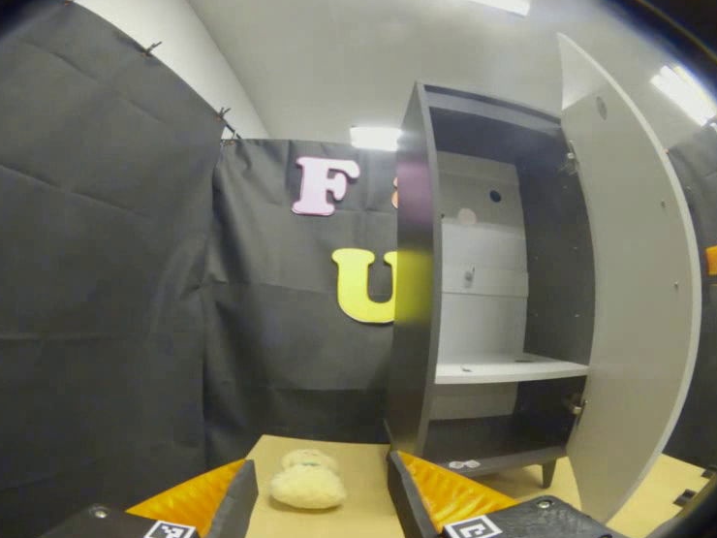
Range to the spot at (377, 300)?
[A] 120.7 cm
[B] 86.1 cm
A
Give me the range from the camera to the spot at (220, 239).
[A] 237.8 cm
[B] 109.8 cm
B
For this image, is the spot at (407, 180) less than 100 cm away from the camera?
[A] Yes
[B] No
A
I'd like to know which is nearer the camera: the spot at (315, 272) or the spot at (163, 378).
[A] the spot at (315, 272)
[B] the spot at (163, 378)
B
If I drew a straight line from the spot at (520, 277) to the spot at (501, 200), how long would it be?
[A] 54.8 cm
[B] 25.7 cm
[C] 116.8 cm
B
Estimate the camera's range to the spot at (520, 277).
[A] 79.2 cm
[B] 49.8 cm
A
